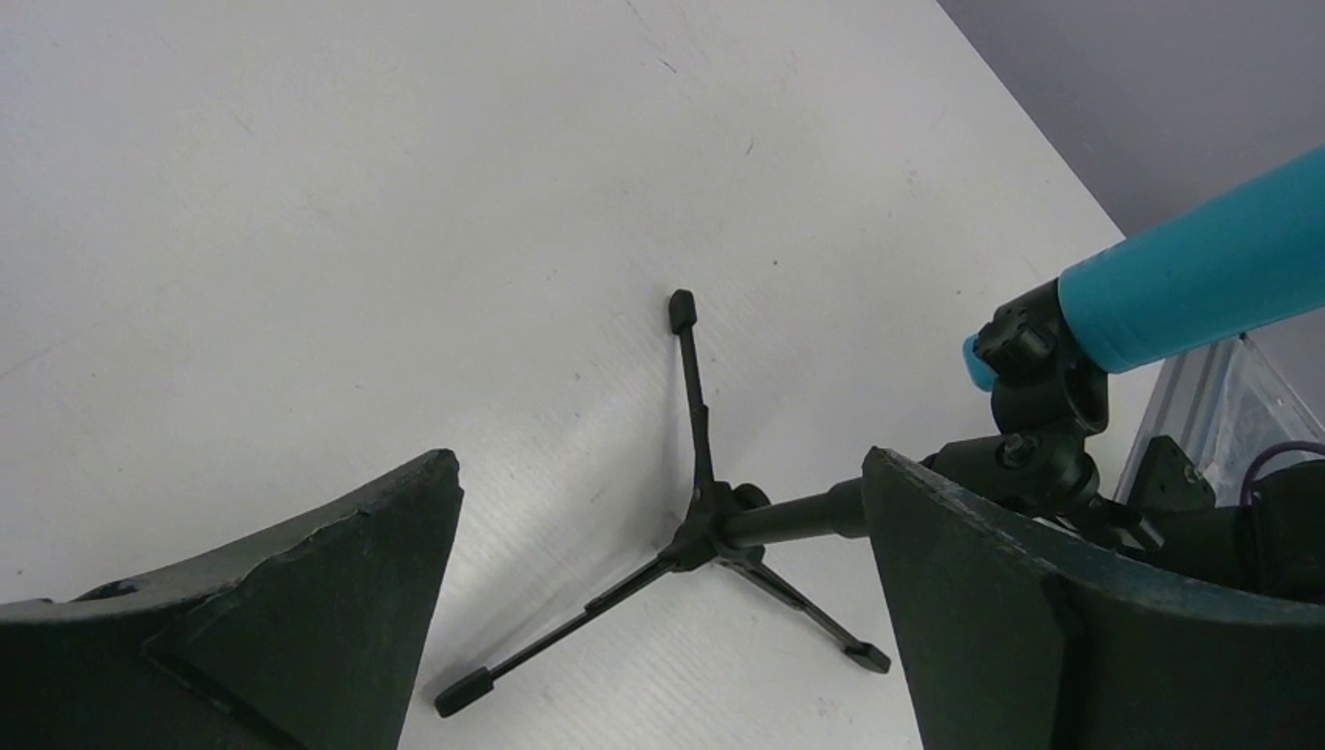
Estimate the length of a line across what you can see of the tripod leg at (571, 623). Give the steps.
Actual size ≈ 10.5 cm
Edge pixels: (438, 708), (670, 561)
Size in pixels = sqrt((670 - 438)^2 + (708 - 561)^2) = 275 px
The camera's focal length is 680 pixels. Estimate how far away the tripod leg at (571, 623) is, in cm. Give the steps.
Depth = focal length * actual size / size in pixels = 680 * 10.5 / 275 = 26.0 cm
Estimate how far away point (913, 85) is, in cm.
50.0
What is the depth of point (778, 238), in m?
0.40
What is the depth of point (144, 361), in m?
0.24
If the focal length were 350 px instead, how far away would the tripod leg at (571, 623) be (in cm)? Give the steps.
Depth = focal length * actual size / size in pixels = 350 * 10.5 / 275 = 13.4 cm
